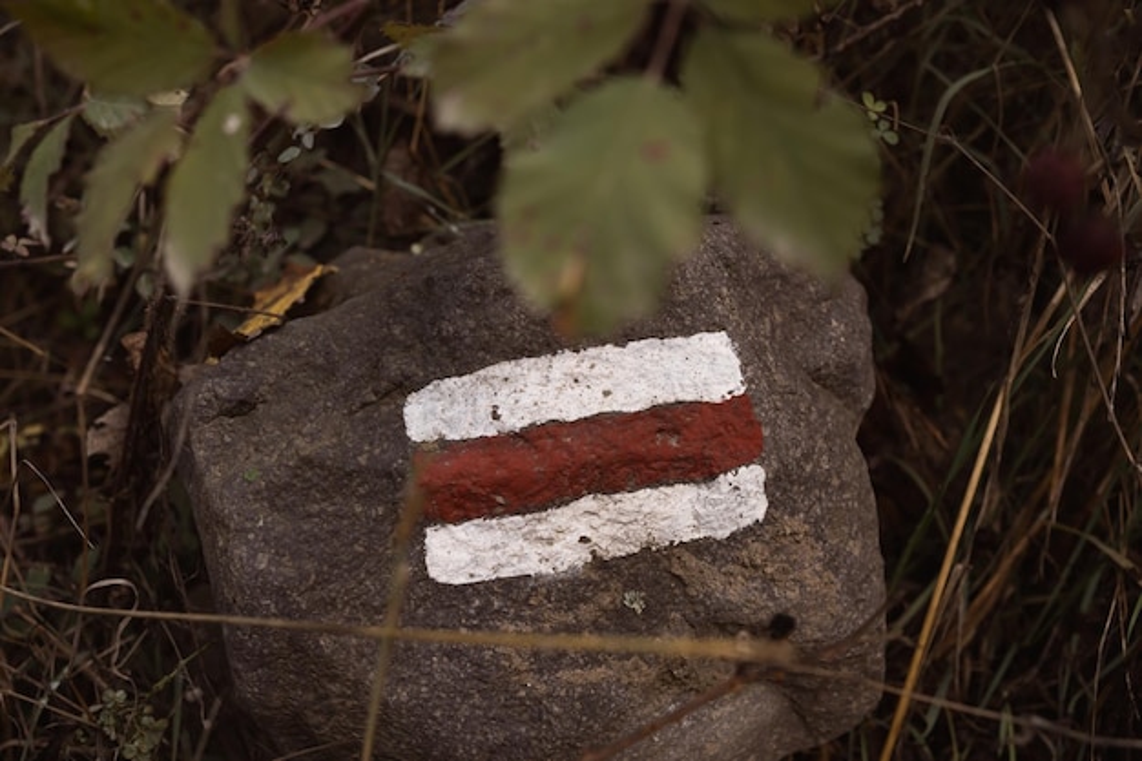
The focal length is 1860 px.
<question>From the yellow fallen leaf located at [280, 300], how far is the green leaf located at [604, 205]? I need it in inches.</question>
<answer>14.8 inches</answer>
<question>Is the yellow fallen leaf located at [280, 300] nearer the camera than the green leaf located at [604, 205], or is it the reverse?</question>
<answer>The green leaf</answer>
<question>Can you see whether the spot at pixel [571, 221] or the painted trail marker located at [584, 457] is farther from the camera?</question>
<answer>The painted trail marker located at [584, 457]</answer>
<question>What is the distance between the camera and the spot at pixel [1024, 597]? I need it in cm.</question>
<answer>89.6 centimetres</answer>
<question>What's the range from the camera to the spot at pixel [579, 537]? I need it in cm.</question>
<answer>74.5 centimetres</answer>
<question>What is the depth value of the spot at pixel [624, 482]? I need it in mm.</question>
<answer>742 millimetres</answer>
